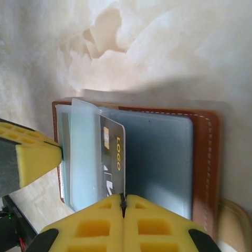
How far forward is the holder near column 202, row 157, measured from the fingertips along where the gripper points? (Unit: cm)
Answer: 0.8 centimeters
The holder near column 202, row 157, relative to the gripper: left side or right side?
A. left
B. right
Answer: B. right
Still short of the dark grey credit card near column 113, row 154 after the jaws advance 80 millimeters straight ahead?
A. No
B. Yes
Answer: A. No
